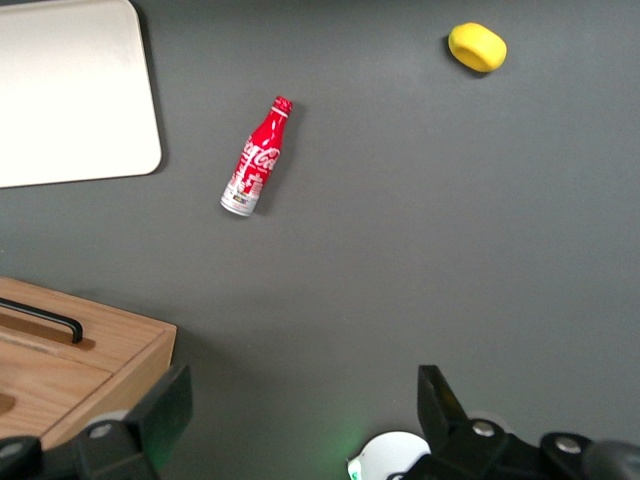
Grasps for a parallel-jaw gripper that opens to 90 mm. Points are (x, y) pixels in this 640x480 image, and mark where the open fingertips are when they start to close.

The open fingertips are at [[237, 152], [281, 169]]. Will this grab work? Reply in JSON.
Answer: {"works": true}

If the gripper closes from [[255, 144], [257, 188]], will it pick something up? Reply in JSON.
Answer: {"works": false, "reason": "too_narrow"}

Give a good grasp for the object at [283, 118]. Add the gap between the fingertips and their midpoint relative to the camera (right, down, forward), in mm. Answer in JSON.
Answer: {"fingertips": [[240, 146], [281, 167]], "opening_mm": 70, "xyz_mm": [-99, -130, 599]}

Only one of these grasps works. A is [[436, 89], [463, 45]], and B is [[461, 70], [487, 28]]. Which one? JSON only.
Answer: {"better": "B", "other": "finger_hits_object"}

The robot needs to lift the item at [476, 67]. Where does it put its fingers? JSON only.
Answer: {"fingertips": [[457, 69], [481, 22]]}

